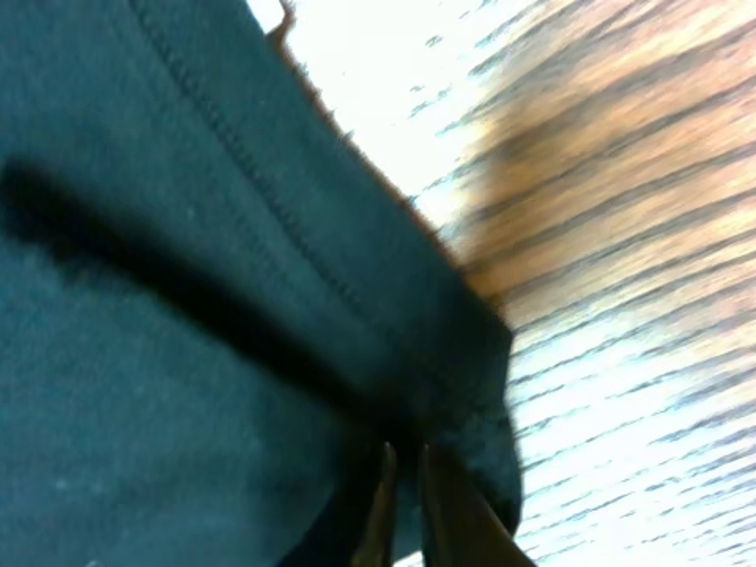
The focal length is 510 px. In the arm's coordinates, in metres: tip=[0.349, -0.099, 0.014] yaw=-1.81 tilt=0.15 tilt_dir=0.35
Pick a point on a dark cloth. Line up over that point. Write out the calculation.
Dark cloth: at (194, 315)
Spot straight below the gripper: (411, 412)
Gap right in the picture ≈ -0.049 m
Gap up in the picture ≈ 0.020 m
Picture right, in the arm's axes = (cos(yaw), sin(yaw)) = (cos(-1.81), sin(-1.81)) = (-0.237, -0.972)
Picture up, in the arm's axes = (-sin(yaw), cos(yaw)) = (0.972, -0.237)
Move = gap right × picture right + gap up × picture up = -0.049 × (-0.237, -0.972) + 0.020 × (0.972, -0.237) = (0.031, 0.043) m
Target = tip + move = (0.349, -0.099) + (0.031, 0.043) = (0.380, -0.056) m
Distance to move = √(0.031² + 0.043²) = 0.053 m
Lined up already (within 0.02 m)? 0.053 ≥ 0.02, so no
